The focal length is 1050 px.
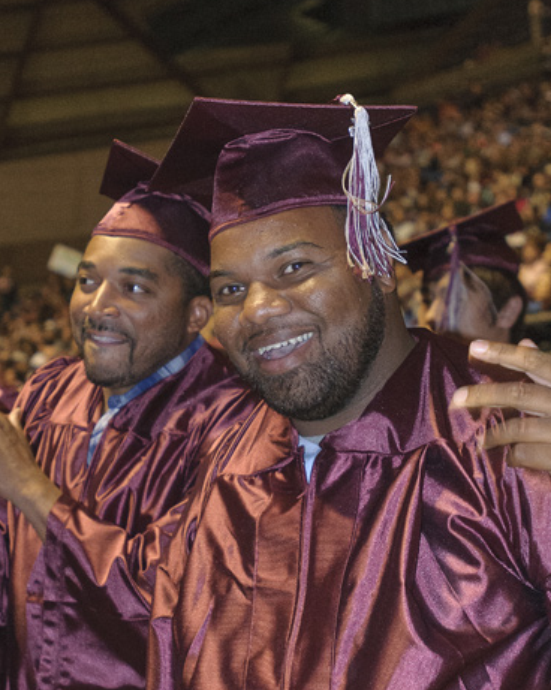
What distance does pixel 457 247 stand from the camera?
3592 millimetres

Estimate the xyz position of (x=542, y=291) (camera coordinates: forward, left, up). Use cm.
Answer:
(718, -183, 37)

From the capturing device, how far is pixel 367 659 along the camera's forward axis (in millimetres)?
1616

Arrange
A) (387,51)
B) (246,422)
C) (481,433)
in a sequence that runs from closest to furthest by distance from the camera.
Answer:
(481,433)
(246,422)
(387,51)

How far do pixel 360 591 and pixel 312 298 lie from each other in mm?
501

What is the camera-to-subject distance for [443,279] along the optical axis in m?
3.61

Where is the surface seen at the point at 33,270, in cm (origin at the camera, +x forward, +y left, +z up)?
(1625, 375, 116)

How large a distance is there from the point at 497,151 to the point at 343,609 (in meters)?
10.1

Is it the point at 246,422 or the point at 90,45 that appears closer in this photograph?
the point at 246,422

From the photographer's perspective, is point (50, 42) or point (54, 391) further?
point (50, 42)

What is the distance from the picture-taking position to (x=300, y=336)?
1802 millimetres

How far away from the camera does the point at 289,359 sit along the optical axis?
1.79 meters

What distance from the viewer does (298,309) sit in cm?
180

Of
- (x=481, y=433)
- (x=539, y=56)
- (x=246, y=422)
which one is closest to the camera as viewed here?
(x=481, y=433)

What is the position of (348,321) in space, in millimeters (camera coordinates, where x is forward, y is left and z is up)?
(1819, -126, 42)

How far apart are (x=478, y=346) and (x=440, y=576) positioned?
430 millimetres

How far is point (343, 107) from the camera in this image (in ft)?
6.14

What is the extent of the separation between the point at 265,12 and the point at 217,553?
526 inches

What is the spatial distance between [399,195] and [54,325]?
485 centimetres

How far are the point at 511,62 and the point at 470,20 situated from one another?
122 centimetres

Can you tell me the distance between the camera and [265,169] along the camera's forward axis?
192 centimetres

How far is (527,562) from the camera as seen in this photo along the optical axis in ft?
5.18

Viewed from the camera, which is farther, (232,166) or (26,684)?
(26,684)
